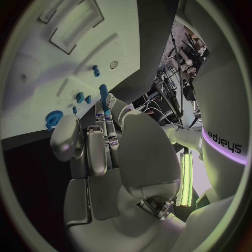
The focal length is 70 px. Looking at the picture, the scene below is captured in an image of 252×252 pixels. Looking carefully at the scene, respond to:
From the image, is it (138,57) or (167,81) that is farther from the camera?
(167,81)

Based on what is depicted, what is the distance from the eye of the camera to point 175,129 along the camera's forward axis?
1.336ft

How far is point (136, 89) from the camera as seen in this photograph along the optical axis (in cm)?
42.1

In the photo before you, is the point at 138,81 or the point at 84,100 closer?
the point at 84,100

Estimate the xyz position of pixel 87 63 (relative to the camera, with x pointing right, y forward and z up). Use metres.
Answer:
(-0.075, 0.113, 0.103)

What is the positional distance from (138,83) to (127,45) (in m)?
0.252

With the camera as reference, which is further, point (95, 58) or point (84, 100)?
point (84, 100)

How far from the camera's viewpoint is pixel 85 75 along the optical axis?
0.136 m

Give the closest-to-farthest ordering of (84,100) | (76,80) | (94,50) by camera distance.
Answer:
(94,50)
(76,80)
(84,100)

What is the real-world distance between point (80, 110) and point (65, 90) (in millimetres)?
138

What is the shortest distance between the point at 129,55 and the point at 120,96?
24.4 cm

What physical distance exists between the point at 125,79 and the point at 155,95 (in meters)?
1.279

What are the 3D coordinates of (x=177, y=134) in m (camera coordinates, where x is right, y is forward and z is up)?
(0.349, 0.382, -0.047)

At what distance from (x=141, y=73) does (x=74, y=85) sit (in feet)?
0.878

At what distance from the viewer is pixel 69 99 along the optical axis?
6.43 inches

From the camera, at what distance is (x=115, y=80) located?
0.234 metres

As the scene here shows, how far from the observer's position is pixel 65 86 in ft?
0.414

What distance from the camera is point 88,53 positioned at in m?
0.099

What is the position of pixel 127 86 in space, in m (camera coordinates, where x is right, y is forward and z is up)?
(0.019, 0.337, 0.156)

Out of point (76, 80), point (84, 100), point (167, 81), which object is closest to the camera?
point (76, 80)

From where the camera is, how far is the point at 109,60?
0.457 feet

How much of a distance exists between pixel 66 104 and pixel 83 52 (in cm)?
14.5

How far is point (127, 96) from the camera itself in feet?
1.554
